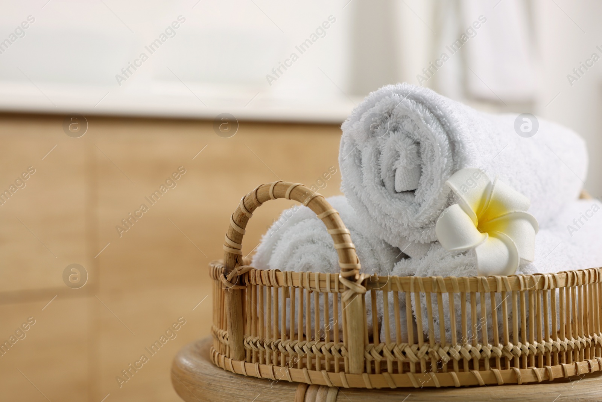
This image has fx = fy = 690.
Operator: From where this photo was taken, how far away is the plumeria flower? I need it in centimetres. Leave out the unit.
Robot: 53.3
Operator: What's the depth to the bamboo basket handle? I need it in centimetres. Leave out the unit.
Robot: 50.8
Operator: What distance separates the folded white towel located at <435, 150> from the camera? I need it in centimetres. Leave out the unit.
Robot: 53.2
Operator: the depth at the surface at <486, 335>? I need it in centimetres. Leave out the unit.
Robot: 49.5
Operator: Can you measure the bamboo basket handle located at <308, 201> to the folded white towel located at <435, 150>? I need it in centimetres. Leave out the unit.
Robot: 10.8
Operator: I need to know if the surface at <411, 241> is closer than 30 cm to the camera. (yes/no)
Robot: no
